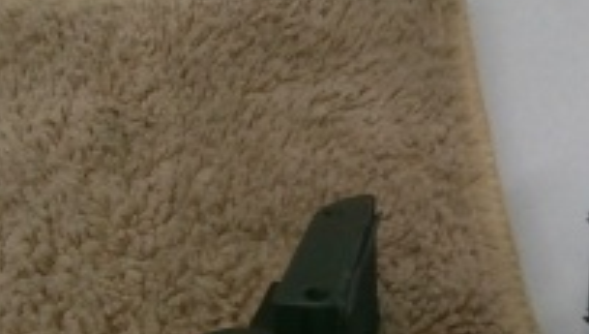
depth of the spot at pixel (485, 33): 156 mm
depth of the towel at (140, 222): 134 mm
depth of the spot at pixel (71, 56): 152 mm
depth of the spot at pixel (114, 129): 144 mm
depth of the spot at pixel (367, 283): 85 mm
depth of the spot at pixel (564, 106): 142 mm
